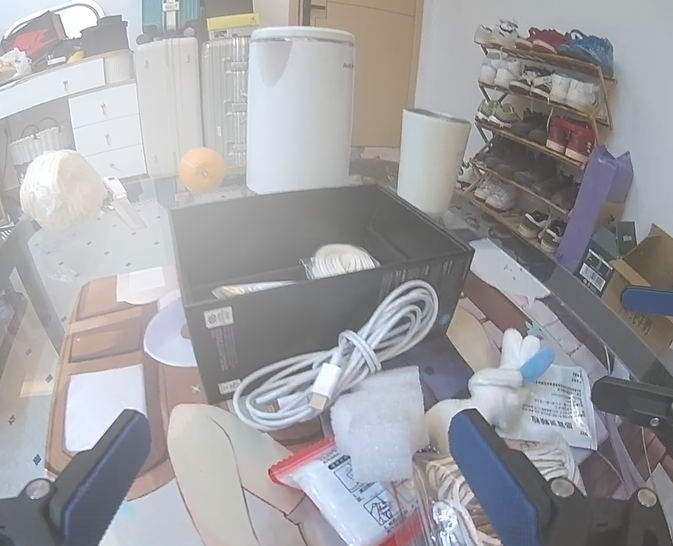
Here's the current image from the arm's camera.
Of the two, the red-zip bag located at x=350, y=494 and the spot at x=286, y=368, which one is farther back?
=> Farther: the spot at x=286, y=368
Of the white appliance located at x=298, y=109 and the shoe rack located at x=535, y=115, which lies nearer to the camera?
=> Looks like the white appliance.
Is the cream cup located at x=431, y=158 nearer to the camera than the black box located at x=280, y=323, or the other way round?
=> Going with the black box.
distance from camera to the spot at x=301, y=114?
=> 0.398 metres or so.
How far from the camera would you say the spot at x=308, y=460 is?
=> It's about 0.147 metres away.
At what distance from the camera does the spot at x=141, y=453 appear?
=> 0.084 metres from the camera.
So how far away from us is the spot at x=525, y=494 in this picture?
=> Around 0.062 metres.
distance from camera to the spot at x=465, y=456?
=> The spot at x=465, y=456 sits about 0.094 metres away.
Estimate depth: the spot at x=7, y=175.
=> Maybe 1.309 metres.
